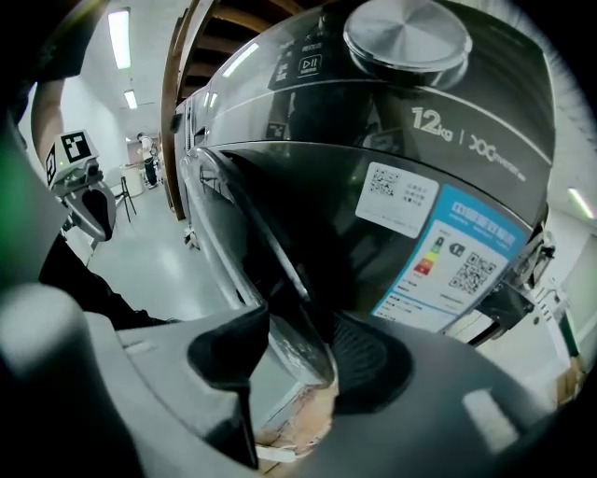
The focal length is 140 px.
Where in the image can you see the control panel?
(281, 56)

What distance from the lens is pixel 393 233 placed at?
0.07 metres

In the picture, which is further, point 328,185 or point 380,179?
point 328,185

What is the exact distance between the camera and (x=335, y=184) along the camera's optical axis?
8.4 cm

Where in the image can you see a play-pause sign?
(310,63)

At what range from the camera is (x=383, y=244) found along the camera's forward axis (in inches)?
3.05

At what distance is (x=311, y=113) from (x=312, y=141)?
0.02 metres

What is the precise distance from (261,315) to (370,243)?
81mm

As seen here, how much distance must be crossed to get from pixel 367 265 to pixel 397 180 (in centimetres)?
5.6

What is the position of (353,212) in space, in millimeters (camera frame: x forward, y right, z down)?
(83, 33, -16)

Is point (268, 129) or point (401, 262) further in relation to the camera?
point (268, 129)

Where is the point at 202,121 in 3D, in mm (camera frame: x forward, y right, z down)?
(186, -178, -217)

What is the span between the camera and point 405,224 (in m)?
0.07

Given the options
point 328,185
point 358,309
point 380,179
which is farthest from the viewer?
point 358,309

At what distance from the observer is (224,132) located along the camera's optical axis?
142mm

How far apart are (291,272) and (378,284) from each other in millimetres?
62

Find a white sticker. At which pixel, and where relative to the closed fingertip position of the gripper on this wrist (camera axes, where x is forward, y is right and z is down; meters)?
[396,198], offset (-0.042, 0.059, -0.074)

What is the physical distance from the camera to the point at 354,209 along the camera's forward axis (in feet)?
0.27

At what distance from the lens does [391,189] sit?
0.06m

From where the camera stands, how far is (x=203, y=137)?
199 millimetres

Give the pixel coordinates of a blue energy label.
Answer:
(459,257)
